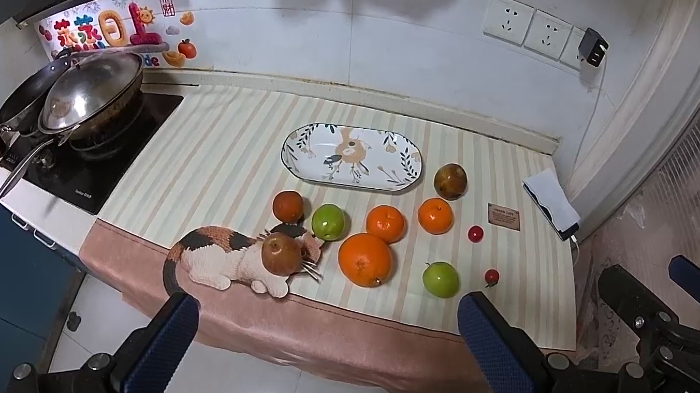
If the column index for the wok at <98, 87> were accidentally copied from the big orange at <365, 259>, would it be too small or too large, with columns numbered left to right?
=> too large
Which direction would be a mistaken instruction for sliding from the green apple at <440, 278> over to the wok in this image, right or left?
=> right
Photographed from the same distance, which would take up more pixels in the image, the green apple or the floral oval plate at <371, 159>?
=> the floral oval plate
